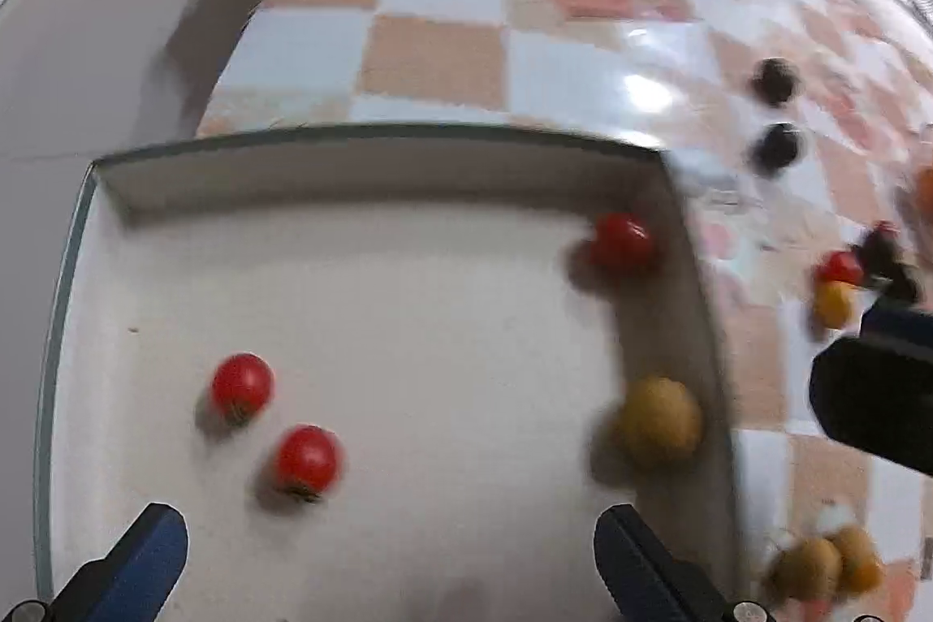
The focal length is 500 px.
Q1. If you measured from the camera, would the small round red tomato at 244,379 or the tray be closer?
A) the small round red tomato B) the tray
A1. A) the small round red tomato

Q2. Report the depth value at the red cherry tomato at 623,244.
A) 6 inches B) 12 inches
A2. A) 6 inches

